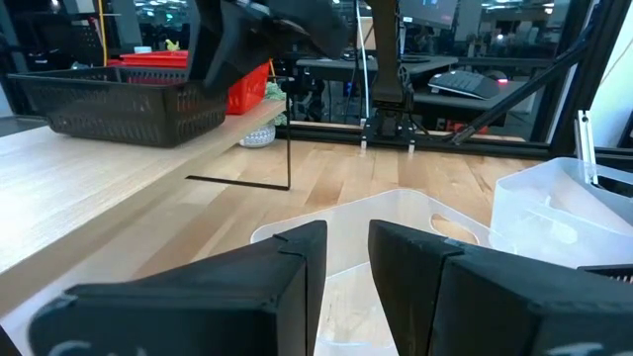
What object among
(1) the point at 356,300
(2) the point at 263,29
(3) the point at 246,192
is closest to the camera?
(2) the point at 263,29

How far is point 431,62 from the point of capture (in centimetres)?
123.0

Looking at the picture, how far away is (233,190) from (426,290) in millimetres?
505

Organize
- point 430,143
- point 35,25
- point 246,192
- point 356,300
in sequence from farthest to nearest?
point 35,25 → point 430,143 → point 246,192 → point 356,300

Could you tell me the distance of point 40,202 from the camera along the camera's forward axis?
0.175m

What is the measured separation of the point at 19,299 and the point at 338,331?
0.219 m

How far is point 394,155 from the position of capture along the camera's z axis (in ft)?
2.429

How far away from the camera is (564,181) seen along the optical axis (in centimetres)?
52.3

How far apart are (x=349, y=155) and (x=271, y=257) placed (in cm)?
67.7

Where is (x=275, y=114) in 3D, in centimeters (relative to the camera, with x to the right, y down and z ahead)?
(-5.8, -8.9, 42.6)

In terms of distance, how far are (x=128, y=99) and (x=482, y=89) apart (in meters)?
1.095

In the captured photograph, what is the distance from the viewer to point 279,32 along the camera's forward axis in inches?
9.55

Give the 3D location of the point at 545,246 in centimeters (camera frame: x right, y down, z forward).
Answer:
(24.7, 7.2, 34.7)

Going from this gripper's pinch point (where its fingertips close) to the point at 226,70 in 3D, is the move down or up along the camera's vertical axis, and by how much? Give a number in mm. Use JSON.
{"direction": "up", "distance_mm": 107}

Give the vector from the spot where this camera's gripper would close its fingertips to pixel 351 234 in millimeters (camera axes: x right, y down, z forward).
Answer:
(32, 51, 308)

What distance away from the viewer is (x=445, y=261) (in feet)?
0.196

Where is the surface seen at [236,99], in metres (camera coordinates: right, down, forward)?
(-0.096, -0.096, 0.373)

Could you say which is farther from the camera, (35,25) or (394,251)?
(35,25)

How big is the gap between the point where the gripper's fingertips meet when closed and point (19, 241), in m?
0.149

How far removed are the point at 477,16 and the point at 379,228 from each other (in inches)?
127.43

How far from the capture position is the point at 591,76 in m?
0.673

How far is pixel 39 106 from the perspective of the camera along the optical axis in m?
0.276

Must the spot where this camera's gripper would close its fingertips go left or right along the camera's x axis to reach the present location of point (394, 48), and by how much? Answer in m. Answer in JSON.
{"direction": "right", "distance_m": 0.124}

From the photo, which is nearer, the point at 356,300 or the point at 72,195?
the point at 72,195

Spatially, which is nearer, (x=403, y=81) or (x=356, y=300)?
(x=356, y=300)

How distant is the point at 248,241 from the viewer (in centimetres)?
40.6

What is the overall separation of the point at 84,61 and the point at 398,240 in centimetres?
265.8
